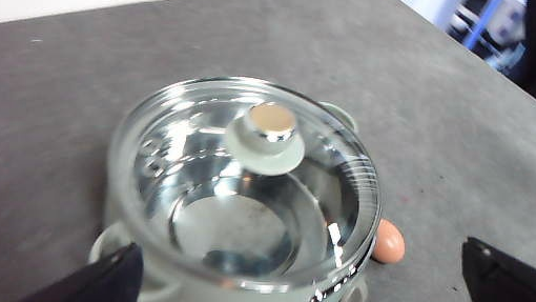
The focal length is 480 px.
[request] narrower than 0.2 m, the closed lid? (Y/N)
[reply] N.
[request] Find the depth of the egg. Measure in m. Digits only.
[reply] 0.548
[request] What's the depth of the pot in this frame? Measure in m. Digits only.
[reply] 0.504
